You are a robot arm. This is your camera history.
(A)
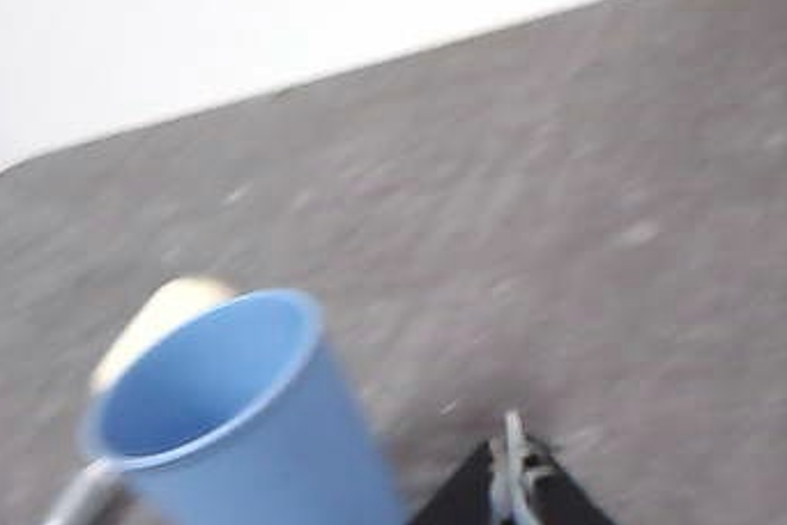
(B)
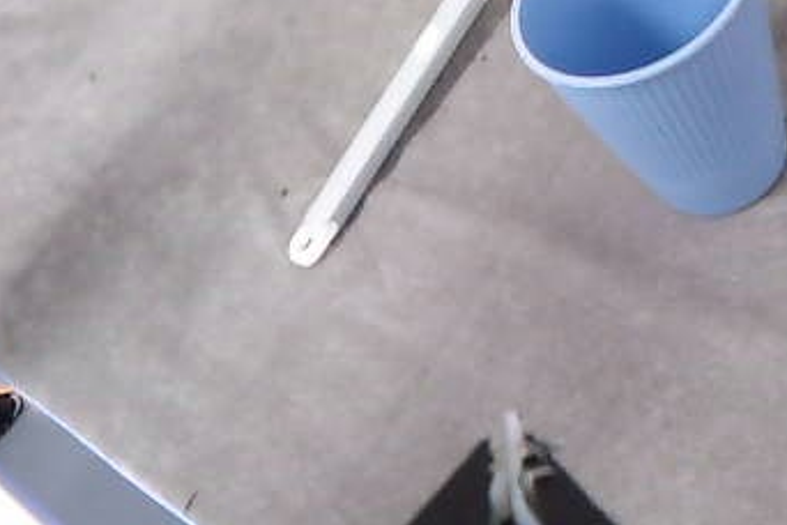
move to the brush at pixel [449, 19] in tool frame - left 0.029 meters, then up 0.002 meters, then forward 0.399 meters
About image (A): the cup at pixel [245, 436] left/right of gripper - left
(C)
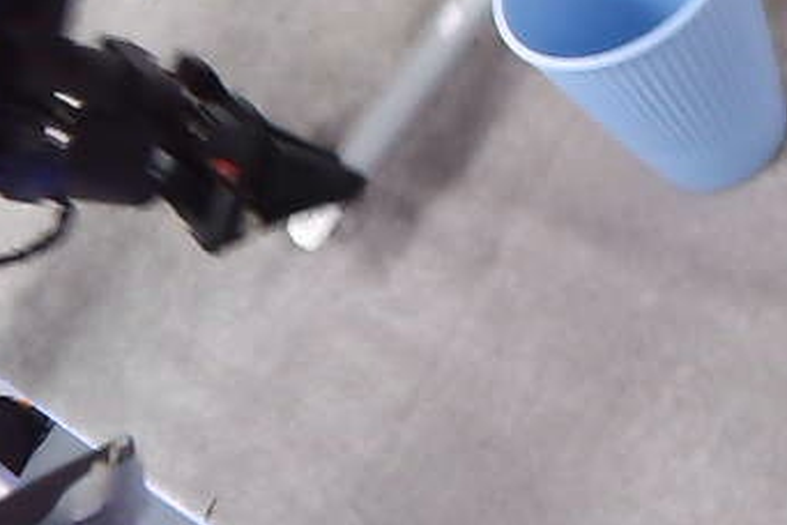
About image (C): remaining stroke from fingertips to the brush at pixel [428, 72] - 0.375 meters
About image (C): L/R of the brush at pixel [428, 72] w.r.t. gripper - left
